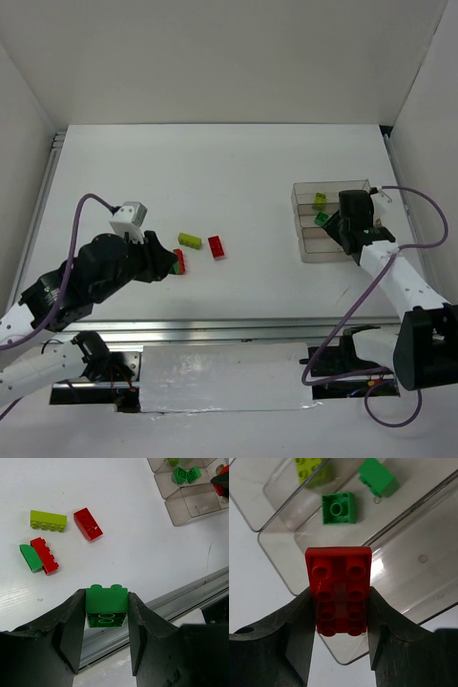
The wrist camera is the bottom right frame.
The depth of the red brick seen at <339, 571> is 112 mm.
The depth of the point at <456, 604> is 215 mm.
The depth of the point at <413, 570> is 226 mm.
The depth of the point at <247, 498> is 253 mm.
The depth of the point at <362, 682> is 271 mm.
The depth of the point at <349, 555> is 106 mm.
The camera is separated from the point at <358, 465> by 232 mm.
